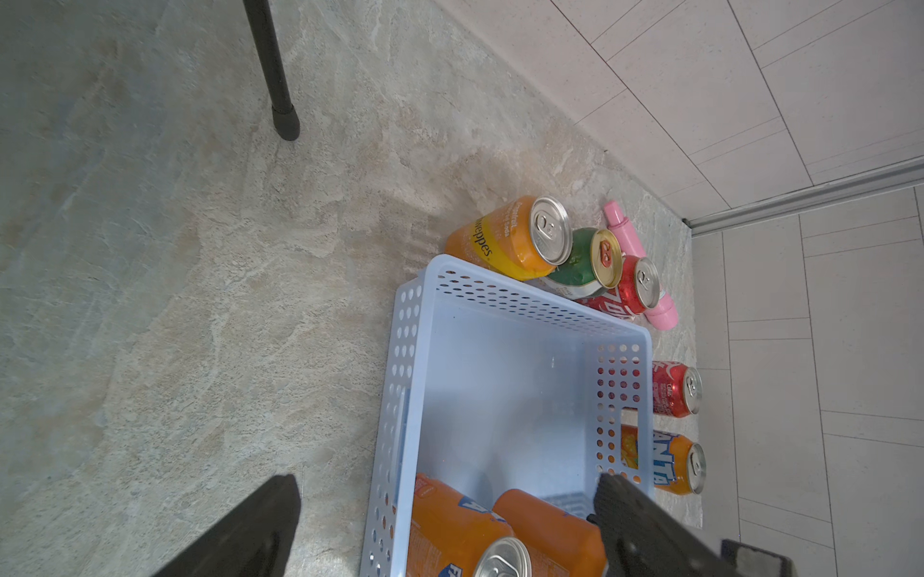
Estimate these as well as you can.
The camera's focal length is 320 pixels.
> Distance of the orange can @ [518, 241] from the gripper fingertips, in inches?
7.5 inches.
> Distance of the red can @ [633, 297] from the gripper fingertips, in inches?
12.5 inches.
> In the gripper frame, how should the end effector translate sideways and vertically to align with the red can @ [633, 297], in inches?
7.7 inches to the right, 2.4 inches down.
